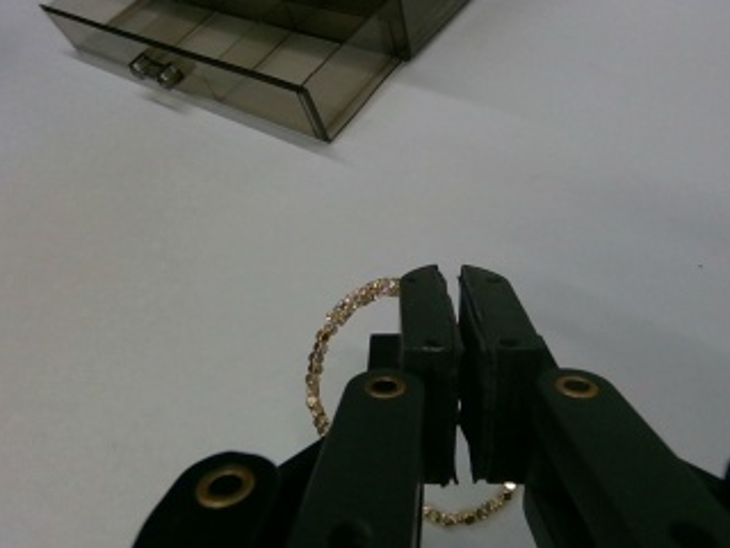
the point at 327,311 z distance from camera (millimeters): 181
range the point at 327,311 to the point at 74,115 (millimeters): 220
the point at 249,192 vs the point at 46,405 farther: point at 249,192
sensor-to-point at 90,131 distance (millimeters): 285
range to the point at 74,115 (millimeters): 298
